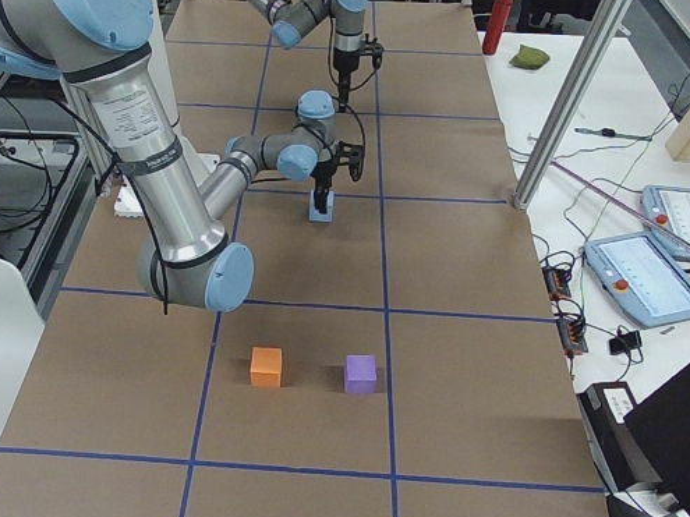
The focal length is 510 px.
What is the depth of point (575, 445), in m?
1.039
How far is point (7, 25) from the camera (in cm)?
61.0
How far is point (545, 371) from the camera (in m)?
1.140
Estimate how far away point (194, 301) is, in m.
0.853
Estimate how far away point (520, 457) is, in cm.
102.8
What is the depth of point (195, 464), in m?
1.018
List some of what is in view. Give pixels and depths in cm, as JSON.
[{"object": "aluminium frame post", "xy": [608, 24], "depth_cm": 102.1}, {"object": "red bottle", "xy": [498, 21], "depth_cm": 198.7}, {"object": "black laptop", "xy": [687, 428], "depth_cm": 86.2}]
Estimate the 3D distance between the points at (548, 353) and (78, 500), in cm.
104.0
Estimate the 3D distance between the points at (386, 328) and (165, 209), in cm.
63.6
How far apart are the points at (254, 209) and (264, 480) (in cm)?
75.7
